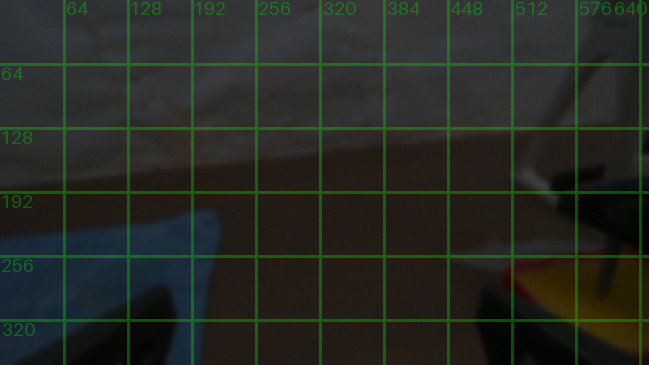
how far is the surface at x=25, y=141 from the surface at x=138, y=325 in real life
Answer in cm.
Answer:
63.9 cm or so.
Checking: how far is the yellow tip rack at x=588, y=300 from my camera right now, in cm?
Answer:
Roughly 23.9 cm.
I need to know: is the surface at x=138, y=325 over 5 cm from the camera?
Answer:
yes
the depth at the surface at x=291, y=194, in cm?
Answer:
Approximately 49.8 cm.
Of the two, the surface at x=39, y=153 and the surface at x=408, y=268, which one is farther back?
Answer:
The surface at x=39, y=153 lies farther out.
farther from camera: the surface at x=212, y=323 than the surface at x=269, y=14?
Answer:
no
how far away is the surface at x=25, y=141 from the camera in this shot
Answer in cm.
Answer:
Approximately 53.7 cm.
